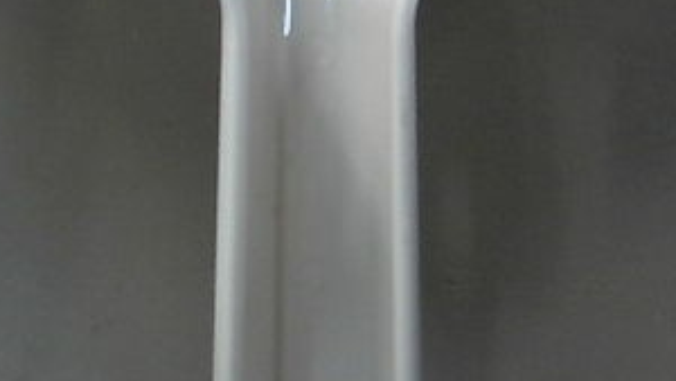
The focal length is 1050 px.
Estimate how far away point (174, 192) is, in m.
0.235
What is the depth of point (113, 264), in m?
0.236
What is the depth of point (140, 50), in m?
0.235
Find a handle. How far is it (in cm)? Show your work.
Position in the image: (314, 361)
Opposite edges: (217, 274), (415, 276)
Size in the image = √((415 - 217)² + (276 - 274)²) = 198 px
Real size ≈ 3.2 cm
Depth = focal length · real size / size in the image = 1050 · 3.2 / 198 = 17.0 cm
